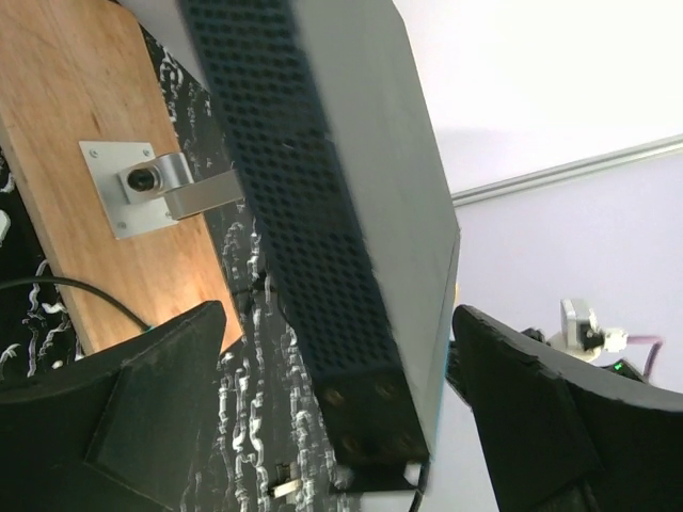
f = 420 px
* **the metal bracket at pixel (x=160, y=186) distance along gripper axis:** 24.4 centimeters
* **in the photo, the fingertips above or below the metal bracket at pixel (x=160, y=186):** below
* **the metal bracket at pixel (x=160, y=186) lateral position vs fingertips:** 18.4 centimeters left
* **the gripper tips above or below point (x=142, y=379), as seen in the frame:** above
